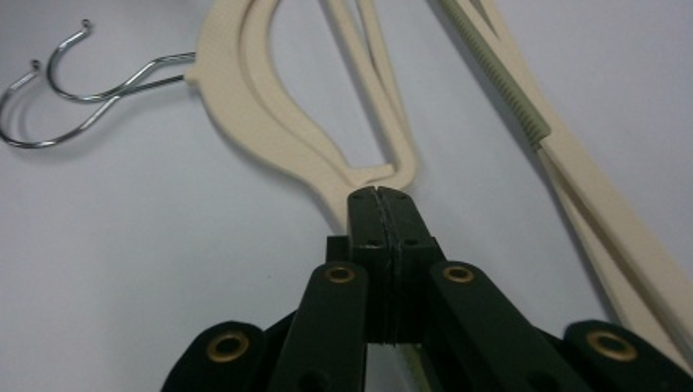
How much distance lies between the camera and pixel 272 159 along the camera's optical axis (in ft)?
0.439

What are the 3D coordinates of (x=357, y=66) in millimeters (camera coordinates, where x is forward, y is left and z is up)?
(157, -5, 58)

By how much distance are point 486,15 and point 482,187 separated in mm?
91

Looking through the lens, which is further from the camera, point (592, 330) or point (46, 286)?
point (46, 286)

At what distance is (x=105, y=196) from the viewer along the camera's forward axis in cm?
13.2

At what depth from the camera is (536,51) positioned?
159mm

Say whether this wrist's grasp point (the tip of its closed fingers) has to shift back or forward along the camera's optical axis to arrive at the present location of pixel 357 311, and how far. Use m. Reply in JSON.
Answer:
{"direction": "back", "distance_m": 0.052}

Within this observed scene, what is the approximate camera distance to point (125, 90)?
155 millimetres

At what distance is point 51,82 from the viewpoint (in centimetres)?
15.6

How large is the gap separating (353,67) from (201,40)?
69mm

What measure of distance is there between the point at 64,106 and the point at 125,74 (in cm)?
2.8

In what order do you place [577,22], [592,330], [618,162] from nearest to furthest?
[592,330] < [618,162] < [577,22]

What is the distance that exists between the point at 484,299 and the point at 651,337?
0.058 meters

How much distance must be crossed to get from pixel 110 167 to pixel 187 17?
8.7 cm

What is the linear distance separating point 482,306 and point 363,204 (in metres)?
0.042

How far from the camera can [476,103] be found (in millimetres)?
147

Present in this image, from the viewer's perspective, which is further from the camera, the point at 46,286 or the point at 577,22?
the point at 577,22

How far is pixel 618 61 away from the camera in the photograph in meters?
0.155

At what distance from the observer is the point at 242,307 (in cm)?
11.3

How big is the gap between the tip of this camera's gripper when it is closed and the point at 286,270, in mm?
33

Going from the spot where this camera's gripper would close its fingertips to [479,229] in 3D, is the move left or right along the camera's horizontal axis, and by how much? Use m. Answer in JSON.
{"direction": "right", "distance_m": 0.038}

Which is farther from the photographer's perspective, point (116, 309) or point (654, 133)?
point (654, 133)

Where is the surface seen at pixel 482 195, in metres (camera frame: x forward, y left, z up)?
(0.128, -0.050, 0.001)

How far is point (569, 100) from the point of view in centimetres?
14.6

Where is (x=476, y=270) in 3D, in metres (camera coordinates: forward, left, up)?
(0.072, -0.027, -0.015)

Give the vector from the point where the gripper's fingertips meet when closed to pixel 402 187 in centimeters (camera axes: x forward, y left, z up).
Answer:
(1.2, -1.1, 1.2)

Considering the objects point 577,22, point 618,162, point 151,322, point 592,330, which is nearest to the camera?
point 592,330
